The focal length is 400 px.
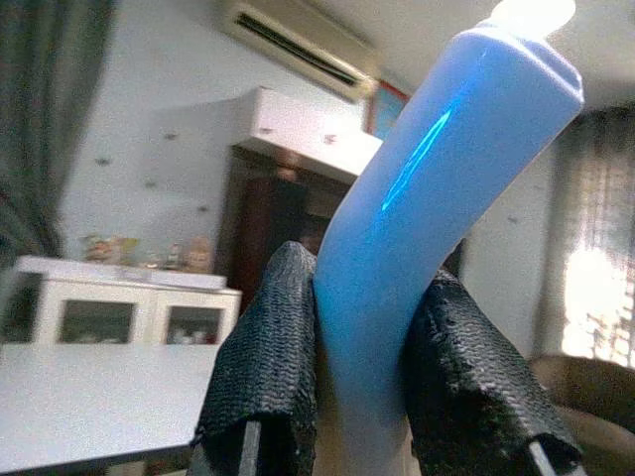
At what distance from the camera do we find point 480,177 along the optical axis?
69mm

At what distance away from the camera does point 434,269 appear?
72 millimetres

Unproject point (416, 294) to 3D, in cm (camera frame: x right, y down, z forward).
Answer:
(1.7, 1.0, 7.1)

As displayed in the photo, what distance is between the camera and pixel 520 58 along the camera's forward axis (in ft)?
0.210

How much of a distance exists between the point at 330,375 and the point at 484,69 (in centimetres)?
6.0

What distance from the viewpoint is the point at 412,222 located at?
2.71 inches

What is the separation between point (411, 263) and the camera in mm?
70

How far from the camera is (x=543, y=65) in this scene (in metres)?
0.065

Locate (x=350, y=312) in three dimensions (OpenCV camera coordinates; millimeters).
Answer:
(6, 14, 72)

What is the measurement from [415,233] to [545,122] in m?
0.029

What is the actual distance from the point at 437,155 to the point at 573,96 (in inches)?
0.99

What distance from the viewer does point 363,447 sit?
8.0 cm

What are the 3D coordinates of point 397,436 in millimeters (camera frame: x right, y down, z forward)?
(16, 40, 80)

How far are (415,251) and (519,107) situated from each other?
29mm

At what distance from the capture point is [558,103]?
67 mm

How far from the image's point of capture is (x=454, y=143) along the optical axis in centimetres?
6.7

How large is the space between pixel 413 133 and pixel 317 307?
3.6 cm
